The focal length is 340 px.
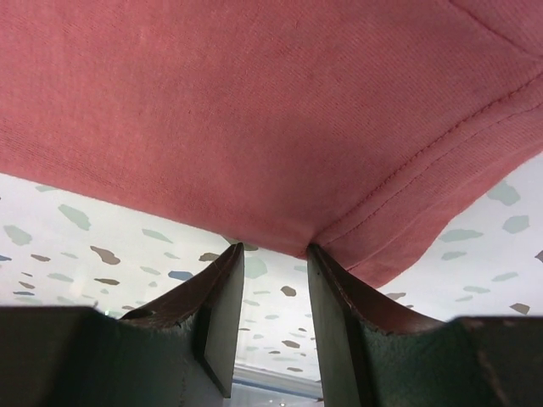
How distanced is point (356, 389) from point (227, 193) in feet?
0.271

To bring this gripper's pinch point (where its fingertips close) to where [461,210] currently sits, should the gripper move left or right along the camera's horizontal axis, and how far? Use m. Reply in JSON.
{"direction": "right", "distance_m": 0.068}

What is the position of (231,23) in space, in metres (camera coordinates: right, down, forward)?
(-0.011, -0.043, 0.077)

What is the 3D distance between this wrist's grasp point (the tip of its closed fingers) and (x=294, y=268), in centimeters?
2.6

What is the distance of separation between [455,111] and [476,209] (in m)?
0.046

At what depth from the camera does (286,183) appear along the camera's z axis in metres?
0.120

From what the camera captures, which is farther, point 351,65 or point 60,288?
point 60,288

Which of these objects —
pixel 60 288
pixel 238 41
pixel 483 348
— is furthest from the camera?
pixel 60 288

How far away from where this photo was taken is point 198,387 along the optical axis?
0.069 meters

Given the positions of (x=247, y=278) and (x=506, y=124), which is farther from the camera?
(x=247, y=278)

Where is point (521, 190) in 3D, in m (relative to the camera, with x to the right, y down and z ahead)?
(0.082, -0.006, 0.111)

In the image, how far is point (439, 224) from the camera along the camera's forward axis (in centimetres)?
12.7

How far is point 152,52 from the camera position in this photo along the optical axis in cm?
8.4

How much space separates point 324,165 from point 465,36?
0.170ft

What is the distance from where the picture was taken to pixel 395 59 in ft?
0.268

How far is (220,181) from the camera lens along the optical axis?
0.399 feet

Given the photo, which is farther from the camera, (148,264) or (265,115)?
(148,264)

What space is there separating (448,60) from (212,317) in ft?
0.276

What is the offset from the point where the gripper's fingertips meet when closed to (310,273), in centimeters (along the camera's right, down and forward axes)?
(1.6, 1.1, 0.0)

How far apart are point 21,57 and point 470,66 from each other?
0.379 ft

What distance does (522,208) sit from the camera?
0.387 feet

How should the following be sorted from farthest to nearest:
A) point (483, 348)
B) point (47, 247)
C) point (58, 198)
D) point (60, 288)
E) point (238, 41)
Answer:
point (60, 288), point (47, 247), point (58, 198), point (238, 41), point (483, 348)

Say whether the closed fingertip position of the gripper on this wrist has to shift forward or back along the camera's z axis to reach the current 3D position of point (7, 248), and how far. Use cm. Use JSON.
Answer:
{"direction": "forward", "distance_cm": 3.3}

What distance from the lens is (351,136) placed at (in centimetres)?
10.1

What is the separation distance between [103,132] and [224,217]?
0.178ft

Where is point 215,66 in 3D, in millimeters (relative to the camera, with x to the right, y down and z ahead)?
(-17, -37, 87)

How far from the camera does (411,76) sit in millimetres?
85
